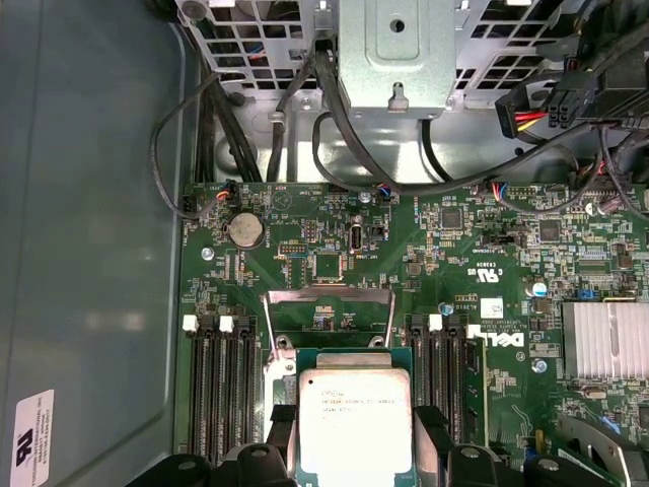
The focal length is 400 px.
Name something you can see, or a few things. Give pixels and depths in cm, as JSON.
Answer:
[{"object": "thin silver cpu cover", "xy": [357, 294], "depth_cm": 23.7}, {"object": "finned heat sink", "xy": [606, 340], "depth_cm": 21.9}]

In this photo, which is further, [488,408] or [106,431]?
[488,408]

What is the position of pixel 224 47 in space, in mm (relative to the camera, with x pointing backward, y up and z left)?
(-212, 107, 52)

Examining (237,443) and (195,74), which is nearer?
(237,443)

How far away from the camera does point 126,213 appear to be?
18.3 centimetres

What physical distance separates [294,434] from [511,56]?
219mm

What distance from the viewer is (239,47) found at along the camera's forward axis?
0.21 m

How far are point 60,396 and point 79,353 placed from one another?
0.64 inches

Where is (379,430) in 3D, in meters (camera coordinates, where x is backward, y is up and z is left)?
(-0.142, -0.064, -0.020)

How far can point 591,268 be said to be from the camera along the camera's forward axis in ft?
0.77

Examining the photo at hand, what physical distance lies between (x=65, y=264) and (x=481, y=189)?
216 mm

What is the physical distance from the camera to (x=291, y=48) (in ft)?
0.69

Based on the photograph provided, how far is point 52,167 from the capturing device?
13.3cm

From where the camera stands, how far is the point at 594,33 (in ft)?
0.55

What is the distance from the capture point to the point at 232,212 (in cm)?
24.4

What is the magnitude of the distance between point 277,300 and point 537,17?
0.20 m

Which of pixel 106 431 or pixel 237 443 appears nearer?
pixel 106 431

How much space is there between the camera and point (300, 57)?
0.22 m
